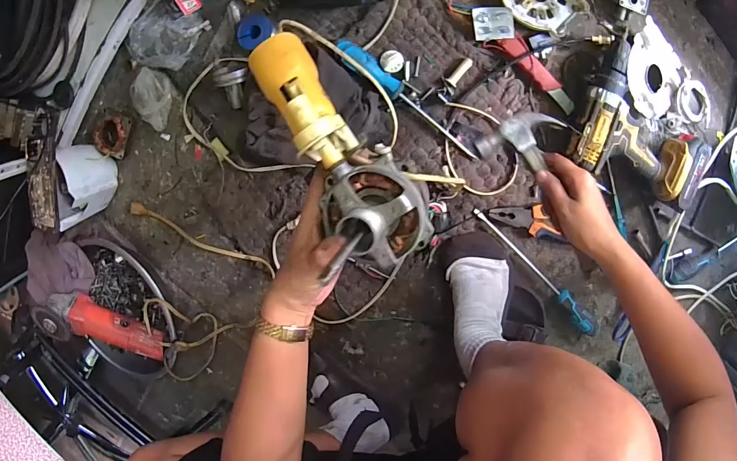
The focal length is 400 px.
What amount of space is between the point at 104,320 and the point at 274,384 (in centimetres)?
46.1

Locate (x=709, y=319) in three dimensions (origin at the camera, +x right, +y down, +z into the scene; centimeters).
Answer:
(66.9, 17.4, 55.8)

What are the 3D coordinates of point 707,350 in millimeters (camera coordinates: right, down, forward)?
(315, 111, 259)

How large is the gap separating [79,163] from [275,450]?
517mm

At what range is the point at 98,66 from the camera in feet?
1.67

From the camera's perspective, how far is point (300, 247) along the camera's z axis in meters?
0.33

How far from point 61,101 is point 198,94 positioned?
0.27 meters

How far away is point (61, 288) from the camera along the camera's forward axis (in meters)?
0.59

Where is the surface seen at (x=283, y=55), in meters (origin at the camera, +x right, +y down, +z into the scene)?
(-0.076, -0.155, 0.324)

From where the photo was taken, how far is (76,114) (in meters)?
0.54

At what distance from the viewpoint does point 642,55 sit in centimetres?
42.3

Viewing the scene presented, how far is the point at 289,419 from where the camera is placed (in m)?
0.35

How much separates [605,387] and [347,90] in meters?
0.43

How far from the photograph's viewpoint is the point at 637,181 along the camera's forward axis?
0.50m

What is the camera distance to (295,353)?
0.35 meters

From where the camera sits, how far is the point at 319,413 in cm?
64.6

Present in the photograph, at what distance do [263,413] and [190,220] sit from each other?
0.41 m

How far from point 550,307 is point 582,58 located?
0.40 m
